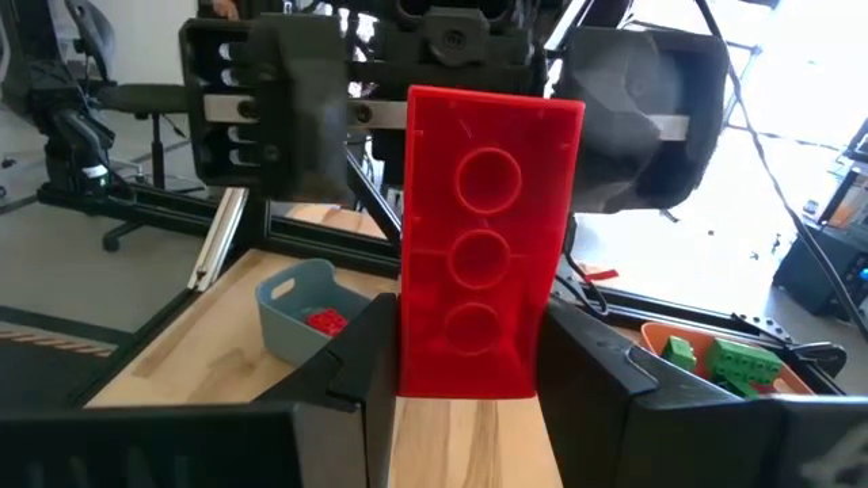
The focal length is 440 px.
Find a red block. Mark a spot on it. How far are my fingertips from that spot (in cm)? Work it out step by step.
Where the fingertips would meet: at (475, 316), depth: about 10.9 cm
Red block: at (492, 143), depth: about 7.9 cm
Ahead = object depth - fingertip depth = 7.9 - 10.9 = -3.0 cm
Right of the fingertips: about 0.0 cm
Down from the fingertips: about -3.6 cm
Straight-line distance = sqrt(ahead^2 + right^2 + down^2) = sqrt((-3.0)^2 + 0.0^2 + (-3.6)^2) = 4.7 cm
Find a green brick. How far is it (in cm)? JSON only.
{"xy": [680, 351], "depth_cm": 43.3}
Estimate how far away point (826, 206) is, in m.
3.14
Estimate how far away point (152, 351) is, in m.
0.38
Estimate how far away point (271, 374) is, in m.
0.38
